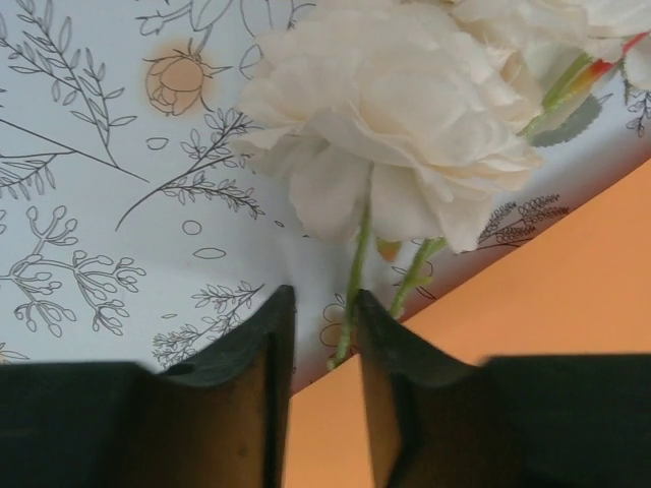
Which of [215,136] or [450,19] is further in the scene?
[215,136]

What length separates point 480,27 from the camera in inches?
3.90

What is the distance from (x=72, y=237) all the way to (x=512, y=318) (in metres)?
0.169

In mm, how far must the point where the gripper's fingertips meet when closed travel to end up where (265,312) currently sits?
39

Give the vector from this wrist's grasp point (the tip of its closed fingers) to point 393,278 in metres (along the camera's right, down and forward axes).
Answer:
(0.026, -0.006, 0.001)

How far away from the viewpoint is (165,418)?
0.039 meters

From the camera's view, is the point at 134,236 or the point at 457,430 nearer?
the point at 457,430

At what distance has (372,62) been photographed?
94 mm

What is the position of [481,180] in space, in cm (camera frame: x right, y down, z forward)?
(4.0, -1.6, 10.0)

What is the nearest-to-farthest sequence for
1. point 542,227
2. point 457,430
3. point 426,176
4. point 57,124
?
point 457,430
point 426,176
point 57,124
point 542,227

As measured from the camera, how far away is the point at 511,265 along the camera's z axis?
150mm

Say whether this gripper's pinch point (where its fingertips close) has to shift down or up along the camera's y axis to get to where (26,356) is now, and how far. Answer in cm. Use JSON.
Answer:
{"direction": "down", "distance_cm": 2.6}

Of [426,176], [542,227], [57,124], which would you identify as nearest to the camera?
[426,176]

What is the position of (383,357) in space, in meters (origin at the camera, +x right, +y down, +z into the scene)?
(0.013, 0.023, 0.083)

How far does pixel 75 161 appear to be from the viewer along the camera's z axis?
130mm

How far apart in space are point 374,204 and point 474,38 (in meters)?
0.048

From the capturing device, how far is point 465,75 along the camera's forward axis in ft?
0.305

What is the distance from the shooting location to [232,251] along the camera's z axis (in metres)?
0.144

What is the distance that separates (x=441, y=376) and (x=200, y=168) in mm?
101

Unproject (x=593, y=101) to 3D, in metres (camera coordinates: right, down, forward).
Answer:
(0.088, -0.046, 0.127)

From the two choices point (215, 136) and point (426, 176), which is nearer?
point (426, 176)

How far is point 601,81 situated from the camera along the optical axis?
0.419 feet

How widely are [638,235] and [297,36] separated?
0.142m

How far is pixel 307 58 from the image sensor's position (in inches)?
3.81

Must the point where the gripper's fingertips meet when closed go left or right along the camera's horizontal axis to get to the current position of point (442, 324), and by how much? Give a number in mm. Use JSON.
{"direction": "right", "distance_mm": 47}

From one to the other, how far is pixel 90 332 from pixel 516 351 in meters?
0.172

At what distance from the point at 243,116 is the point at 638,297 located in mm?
167
